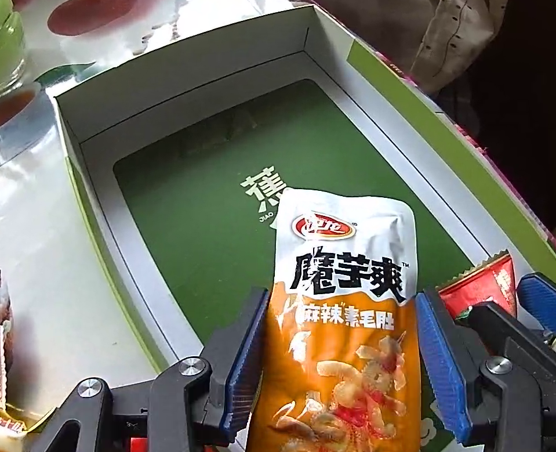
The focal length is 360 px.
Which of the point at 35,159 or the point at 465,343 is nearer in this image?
the point at 465,343

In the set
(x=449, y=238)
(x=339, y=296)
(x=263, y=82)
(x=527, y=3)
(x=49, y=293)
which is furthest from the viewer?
(x=527, y=3)

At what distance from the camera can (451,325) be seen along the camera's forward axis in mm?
90

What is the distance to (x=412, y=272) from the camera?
0.119 meters

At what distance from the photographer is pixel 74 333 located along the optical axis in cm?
12.8

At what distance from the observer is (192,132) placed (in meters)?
0.169

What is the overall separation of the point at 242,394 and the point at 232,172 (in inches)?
4.09

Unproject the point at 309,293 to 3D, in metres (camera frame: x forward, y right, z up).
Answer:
(0.110, 0.009, -0.021)

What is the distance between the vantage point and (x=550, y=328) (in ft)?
0.367

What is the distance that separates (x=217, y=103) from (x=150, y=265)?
9.0 centimetres

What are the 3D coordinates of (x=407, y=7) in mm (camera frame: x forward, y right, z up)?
(421, 175, 316)

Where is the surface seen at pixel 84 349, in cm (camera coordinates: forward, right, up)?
(12.6, -8.1, -5.1)

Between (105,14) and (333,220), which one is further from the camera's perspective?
(105,14)

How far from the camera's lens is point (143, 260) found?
141 mm

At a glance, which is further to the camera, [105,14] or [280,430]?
[105,14]

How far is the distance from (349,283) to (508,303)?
7.2cm

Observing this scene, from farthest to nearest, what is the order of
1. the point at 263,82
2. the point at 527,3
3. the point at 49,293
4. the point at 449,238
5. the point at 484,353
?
the point at 527,3 > the point at 263,82 > the point at 449,238 > the point at 49,293 > the point at 484,353

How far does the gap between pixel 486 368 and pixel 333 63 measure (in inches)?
6.74

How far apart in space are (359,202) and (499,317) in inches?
2.63

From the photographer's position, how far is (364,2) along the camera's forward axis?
42.6cm

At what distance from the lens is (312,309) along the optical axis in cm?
10.7

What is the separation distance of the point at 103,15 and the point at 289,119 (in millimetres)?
183

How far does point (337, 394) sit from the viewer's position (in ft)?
0.308
